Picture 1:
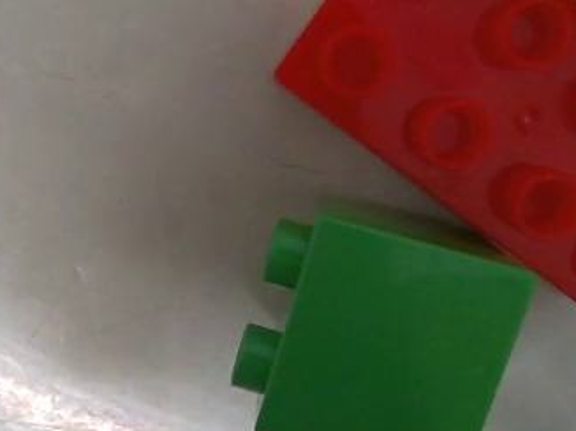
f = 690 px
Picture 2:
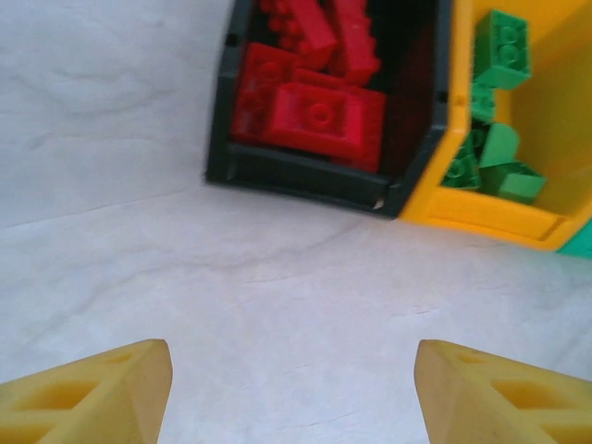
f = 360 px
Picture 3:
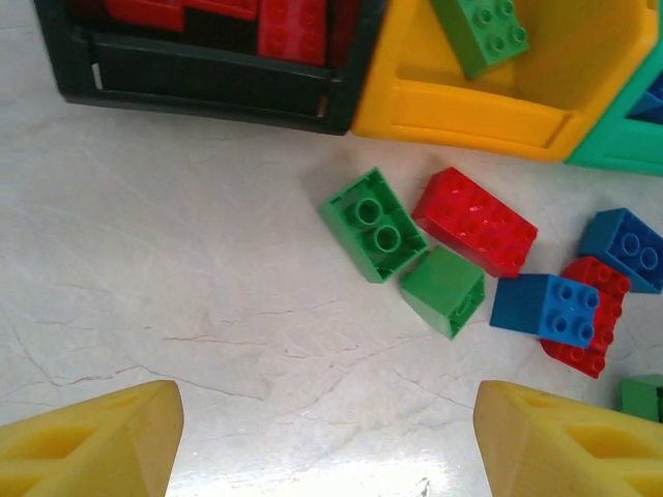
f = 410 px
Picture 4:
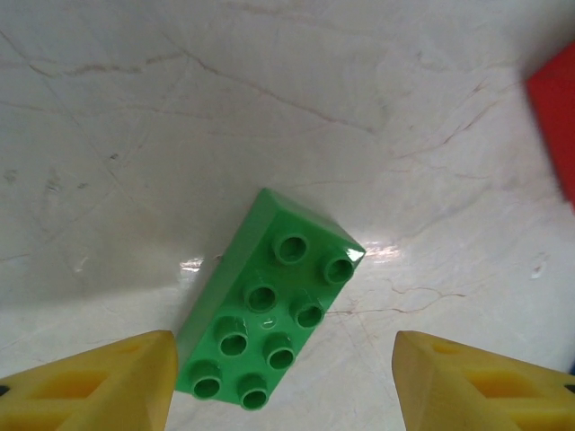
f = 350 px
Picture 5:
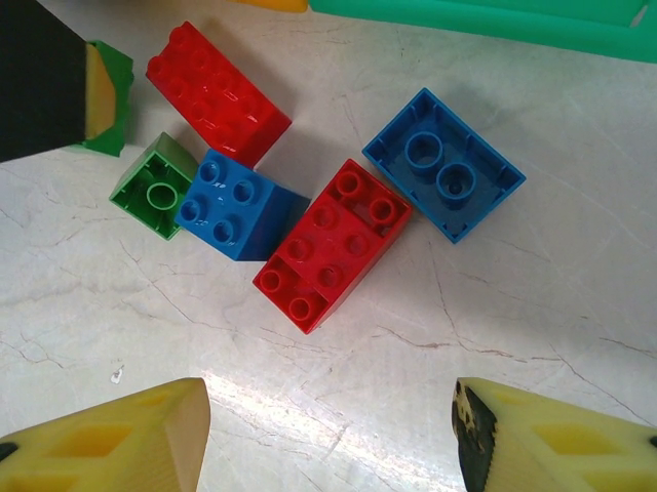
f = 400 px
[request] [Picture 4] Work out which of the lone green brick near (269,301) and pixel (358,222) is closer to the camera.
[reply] The lone green brick near (269,301)
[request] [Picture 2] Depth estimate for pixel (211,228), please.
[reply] 9.0 inches
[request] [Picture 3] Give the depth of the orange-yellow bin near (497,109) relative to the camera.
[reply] 7.5 inches
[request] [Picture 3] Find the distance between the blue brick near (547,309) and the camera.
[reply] 7.9 inches
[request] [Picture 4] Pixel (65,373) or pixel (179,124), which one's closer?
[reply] Pixel (65,373)
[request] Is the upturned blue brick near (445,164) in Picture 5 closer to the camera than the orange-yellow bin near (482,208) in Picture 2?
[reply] Yes
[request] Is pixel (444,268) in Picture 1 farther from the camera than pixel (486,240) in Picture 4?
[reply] No
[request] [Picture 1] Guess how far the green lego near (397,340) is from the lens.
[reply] 3.9 inches
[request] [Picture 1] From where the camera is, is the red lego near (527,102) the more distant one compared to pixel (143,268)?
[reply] No
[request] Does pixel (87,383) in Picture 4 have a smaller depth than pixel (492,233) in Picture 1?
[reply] Yes
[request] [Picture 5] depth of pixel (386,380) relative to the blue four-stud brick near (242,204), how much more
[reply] 1.0 inches
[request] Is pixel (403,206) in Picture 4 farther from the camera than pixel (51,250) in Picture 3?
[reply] No
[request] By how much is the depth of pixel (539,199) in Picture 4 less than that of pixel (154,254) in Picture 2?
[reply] 3.2 inches
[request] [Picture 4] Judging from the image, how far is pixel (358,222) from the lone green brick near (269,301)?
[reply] 1.7 inches
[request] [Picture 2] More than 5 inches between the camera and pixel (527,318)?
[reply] Yes
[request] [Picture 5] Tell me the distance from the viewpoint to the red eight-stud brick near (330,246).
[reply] 6.0 inches
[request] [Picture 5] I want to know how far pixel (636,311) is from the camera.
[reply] 5.5 inches
